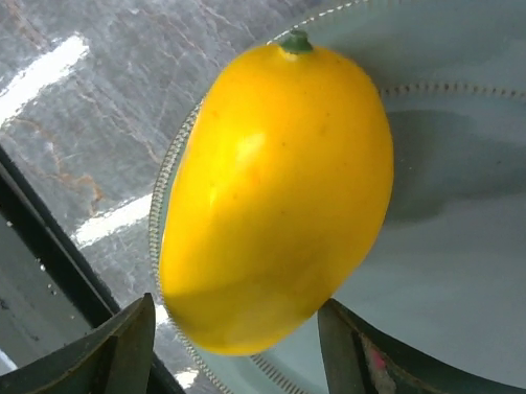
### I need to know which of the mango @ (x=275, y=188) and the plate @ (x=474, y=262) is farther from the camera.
plate

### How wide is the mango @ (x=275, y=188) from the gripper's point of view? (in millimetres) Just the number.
103

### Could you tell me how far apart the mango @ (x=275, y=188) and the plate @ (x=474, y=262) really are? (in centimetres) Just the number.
8.9

